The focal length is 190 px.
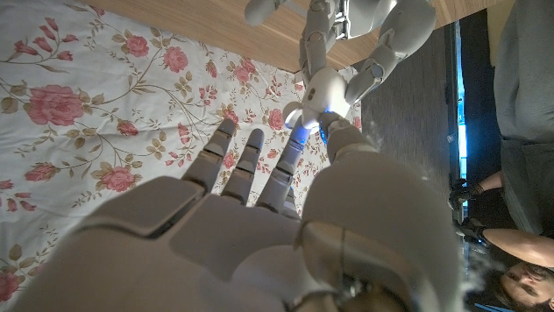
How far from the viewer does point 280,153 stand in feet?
2.59

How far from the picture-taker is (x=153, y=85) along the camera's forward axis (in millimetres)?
532

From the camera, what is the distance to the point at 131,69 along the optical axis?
1.655 ft

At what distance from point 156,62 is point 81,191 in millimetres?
338

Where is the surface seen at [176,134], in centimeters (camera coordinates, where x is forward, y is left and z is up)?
(56.4, 28.7, 5.6)

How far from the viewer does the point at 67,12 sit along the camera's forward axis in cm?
43.5

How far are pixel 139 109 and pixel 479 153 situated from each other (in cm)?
206.6

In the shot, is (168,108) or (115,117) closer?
(115,117)

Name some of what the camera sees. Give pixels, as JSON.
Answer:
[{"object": "case", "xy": [321, 92]}]

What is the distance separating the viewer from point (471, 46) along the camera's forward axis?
143.3 cm

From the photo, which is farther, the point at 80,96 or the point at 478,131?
the point at 478,131

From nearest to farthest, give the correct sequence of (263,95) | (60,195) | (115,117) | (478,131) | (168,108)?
(60,195), (115,117), (168,108), (263,95), (478,131)

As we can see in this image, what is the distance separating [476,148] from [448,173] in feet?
0.78

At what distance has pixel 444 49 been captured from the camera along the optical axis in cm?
150.7

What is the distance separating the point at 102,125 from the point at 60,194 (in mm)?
156

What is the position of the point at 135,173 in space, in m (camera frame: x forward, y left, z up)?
(0.501, 0.360, -0.041)

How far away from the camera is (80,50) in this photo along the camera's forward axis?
0.45 metres

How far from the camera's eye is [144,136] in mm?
518
